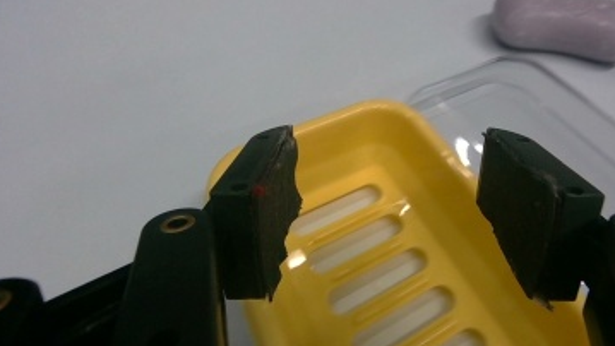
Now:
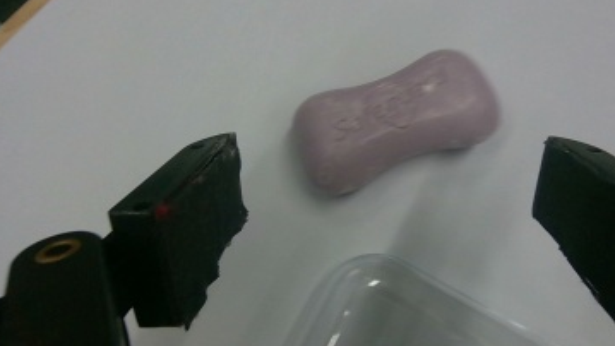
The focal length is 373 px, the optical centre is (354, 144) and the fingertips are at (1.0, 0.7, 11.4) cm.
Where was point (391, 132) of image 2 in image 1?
[567, 17]
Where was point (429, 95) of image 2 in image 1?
[600, 8]
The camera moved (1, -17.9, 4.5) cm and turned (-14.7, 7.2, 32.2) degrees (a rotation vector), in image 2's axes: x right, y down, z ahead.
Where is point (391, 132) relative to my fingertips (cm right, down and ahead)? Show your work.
In image 1: (567, 17)
Lens distortion: small
With the camera's turn undone = (567, 17) rotated by (14.7, -7.2, -32.2) degrees = (403, -186)
Shift in y = -186 − 132 = -318 px
Pixels from centre = -186 − 144 = -330 px
Depth = (focal length × move down − pixels from centre × move ahead) / shift = (373 × (-17.9) − (-330) × 4.5) / (-318) = (-6676.7 − (-1485)) / (-318) = -5191.7 / (-318) = 16.3 cm
Right of the camera = (x − centre x) × depth / focal length = (391 − 354) × 16.3 / 373 = 1.6 cm
Down from the camera = (y − centre y) × depth / focal length = (132 − 144) × 16.3 / 373 = -0.5 cm
From the fingertips = (right, down, depth) − fingertips = (1.6, -0.5, 16.3) − (1.0, 0.7, 11.4) = (0.6, -1.2, 4.9) cm
Would the fingertips close on that exact spot? no
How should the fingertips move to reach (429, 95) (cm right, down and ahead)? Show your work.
In image 1: (600, 8)
Lens distortion: small
With the camera's turn undone = (600, 8) rotated by (14.7, -7.2, -32.2) degrees = (430, -216)
Shift in y = -216 − 95 = -311 px
Pixels from centre = -216 − 144 = -360 px
Depth = (focal length × move down − pixels from centre × move ahead) / shift = (373 × (-17.9) − (-360) × 4.5) / (-311) = (-6676.7 − (-1620)) / (-311) = -5056.7 / (-311) = 16.3 cm
Right of the camera = (x − centre x) × depth / focal length = (429 − 354) × 16.3 / 373 = 3.3 cm
Down from the camera = (y − centre y) × depth / focal length = (95 − 144) × 16.3 / 373 = -2.1 cm
From the fingertips = (right, down, depth) − fingertips = (3.3, -2.1, 16.3) − (1.0, 0.7, 11.4) = (2.3, -2.8, 4.9) cm
Would the fingertips close on that exact spot? no
